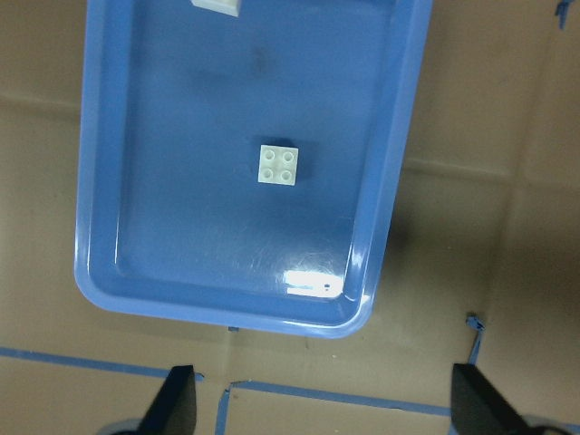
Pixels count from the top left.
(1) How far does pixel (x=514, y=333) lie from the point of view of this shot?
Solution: About 441 mm.
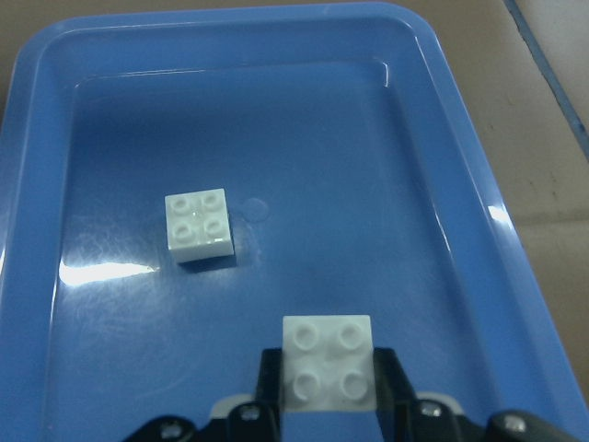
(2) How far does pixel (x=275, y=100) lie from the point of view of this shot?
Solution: About 288 mm.
